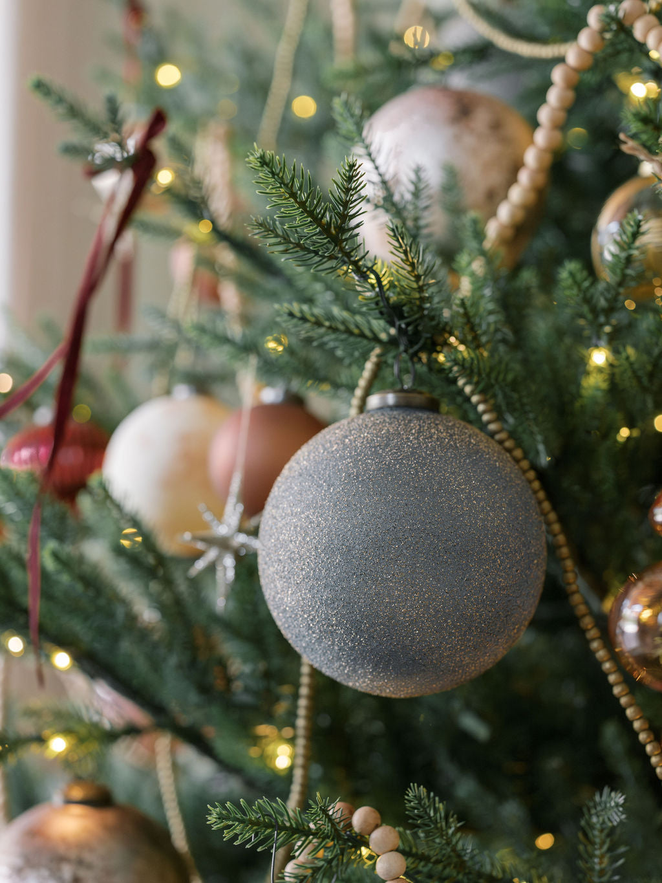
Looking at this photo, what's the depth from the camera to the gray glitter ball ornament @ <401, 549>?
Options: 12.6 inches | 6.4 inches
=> 12.6 inches
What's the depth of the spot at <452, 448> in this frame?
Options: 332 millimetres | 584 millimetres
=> 332 millimetres
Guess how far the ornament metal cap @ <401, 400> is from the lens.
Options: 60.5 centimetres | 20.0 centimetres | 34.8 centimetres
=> 34.8 centimetres
